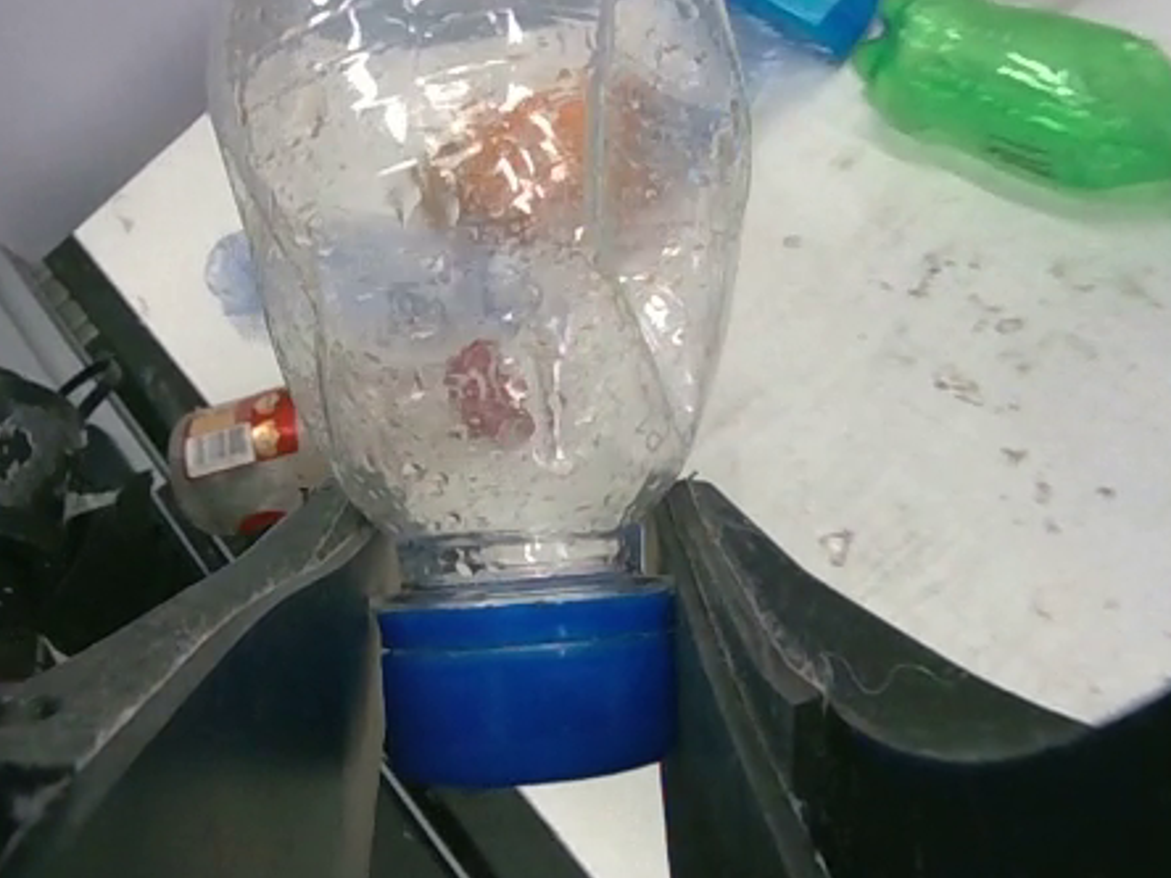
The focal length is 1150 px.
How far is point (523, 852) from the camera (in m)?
0.411
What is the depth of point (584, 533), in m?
0.113
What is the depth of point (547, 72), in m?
0.110
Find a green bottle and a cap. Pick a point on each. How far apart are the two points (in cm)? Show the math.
Green bottle: pixel (1029, 85), depth ≈ 44.3 cm
Cap: pixel (523, 678), depth ≈ 10.5 cm
Gap in the image plane ≈ 23.3 cm
Depth gap = 44.3 - 10.5 = 33.8 cm
Distance = √(gap in the image plane² + depth gap²) = √(23.3² + 33.8²) = 41.1 cm
